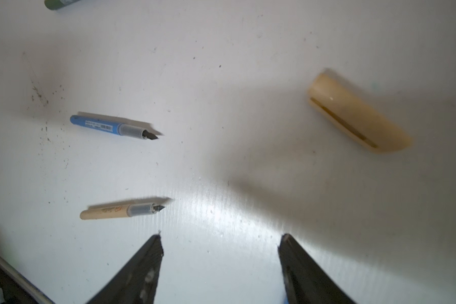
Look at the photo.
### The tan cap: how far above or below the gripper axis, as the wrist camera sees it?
up: 2.3 inches

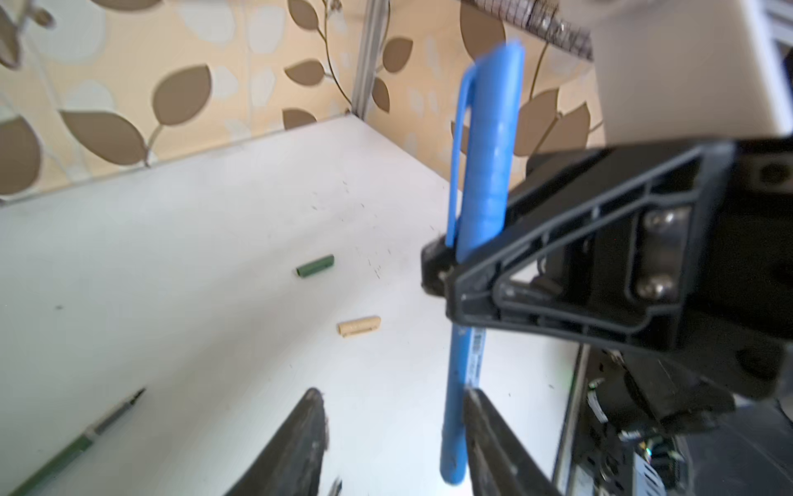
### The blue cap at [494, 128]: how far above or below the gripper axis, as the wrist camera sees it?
up: 3.2 inches

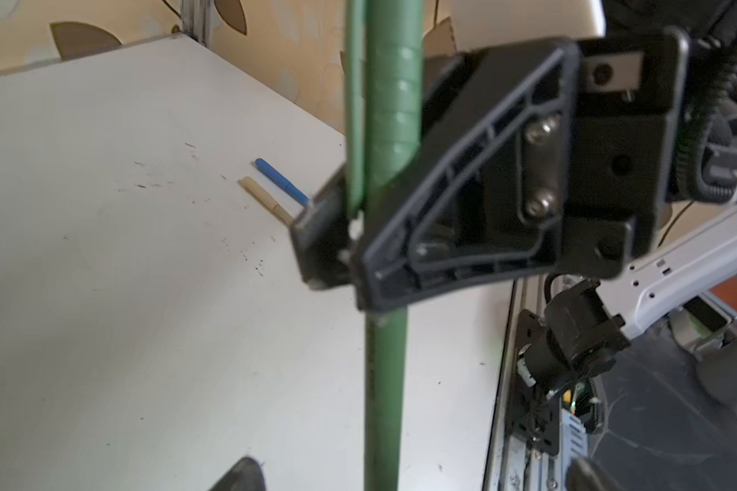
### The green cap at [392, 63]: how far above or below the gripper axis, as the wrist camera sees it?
up: 3.5 inches

